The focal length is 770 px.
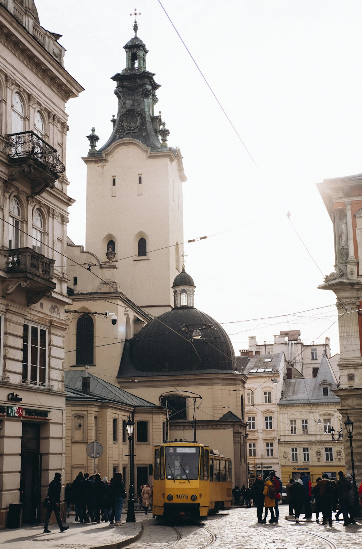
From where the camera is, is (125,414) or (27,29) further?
(125,414)

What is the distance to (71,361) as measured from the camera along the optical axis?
56562 millimetres

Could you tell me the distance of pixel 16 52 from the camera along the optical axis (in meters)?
23.0

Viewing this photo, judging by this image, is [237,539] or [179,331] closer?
[237,539]

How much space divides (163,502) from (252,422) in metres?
50.8

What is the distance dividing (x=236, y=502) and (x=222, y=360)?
1187 cm

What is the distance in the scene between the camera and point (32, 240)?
2352 cm

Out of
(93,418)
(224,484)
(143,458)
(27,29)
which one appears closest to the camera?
(27,29)

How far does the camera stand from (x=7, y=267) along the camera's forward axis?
21438 mm

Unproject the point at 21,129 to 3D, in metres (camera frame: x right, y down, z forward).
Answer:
(-4.87, -4.41, 23.36)

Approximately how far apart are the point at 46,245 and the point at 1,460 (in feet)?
22.9

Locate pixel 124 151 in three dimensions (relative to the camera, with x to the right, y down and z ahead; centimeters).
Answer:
(-510, -1116, 6931)

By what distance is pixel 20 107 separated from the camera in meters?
23.5

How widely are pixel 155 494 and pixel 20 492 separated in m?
6.12

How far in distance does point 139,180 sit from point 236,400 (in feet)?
75.4

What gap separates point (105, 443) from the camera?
146ft

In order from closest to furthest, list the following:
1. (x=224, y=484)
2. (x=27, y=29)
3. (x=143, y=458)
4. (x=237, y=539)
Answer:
(x=237, y=539)
(x=27, y=29)
(x=224, y=484)
(x=143, y=458)

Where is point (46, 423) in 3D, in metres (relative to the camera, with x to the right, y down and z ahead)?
(-4.13, 4.57, 23.56)

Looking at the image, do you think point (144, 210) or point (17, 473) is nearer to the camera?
point (17, 473)

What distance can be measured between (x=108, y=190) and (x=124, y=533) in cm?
5201

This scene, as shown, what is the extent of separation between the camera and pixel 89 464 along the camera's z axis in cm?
4247

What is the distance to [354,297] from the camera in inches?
1409

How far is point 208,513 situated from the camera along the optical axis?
1120 inches
